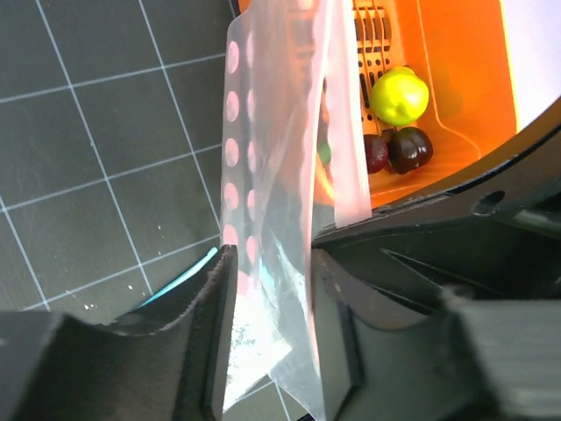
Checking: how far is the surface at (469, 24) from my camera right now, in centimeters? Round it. The depth is 42 cm.
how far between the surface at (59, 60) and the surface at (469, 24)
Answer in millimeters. 482 mm
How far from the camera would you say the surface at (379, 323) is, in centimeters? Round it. It's about 7 cm away.
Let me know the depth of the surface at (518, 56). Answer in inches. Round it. I'd estimate 25 in.
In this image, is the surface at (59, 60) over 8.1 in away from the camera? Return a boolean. True
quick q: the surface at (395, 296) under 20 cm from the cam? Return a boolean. True
